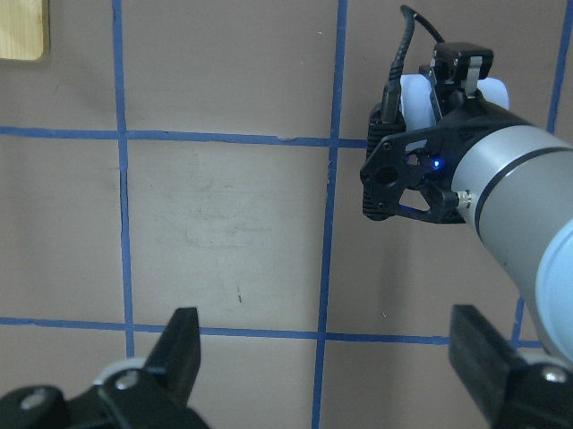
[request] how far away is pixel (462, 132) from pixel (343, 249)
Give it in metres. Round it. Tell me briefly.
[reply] The direct distance between pixel (343, 249) and pixel (462, 132) works out to 0.24 m.
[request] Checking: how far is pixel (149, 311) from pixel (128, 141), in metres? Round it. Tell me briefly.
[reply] The 3D distance between pixel (149, 311) and pixel (128, 141) comes to 0.21 m.
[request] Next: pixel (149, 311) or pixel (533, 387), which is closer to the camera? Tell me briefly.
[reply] Weighing pixel (149, 311) against pixel (533, 387) for camera distance, the nearer is pixel (533, 387).
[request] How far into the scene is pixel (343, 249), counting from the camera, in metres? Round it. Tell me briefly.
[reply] From the viewpoint of this photo, pixel (343, 249) is 0.49 m away.
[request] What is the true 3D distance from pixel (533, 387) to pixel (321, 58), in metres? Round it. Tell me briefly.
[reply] From pixel (533, 387) to pixel (321, 58) it is 0.41 m.
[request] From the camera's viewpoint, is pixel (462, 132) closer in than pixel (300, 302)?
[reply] Yes
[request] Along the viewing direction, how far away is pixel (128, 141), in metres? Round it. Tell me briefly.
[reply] Pixel (128, 141) appears at a camera distance of 0.47 m.
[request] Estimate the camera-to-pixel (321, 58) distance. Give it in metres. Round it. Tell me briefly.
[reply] Seen from the camera, pixel (321, 58) lies at a depth of 0.45 m.
